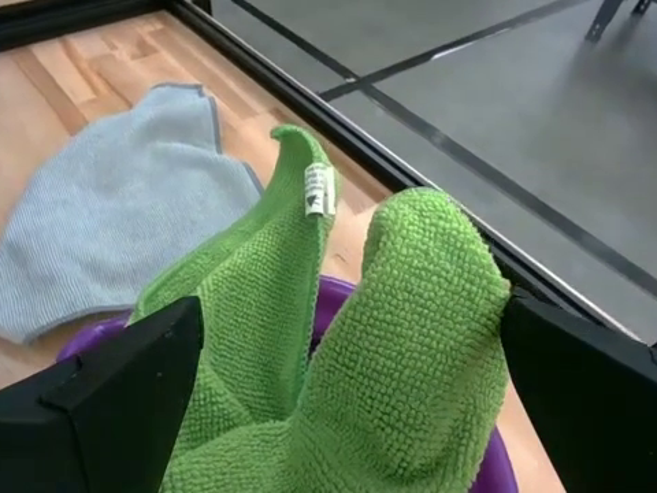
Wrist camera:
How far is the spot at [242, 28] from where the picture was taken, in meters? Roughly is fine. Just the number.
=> 2.3
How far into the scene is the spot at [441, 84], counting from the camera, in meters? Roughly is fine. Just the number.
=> 2.1
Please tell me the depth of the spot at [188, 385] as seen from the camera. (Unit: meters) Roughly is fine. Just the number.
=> 0.1
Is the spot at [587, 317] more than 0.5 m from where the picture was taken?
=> no
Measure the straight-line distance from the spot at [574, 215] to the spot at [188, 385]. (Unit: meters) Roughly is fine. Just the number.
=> 1.8
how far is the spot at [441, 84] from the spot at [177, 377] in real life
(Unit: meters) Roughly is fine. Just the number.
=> 2.2
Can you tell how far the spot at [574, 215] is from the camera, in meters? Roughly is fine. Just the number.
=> 1.6
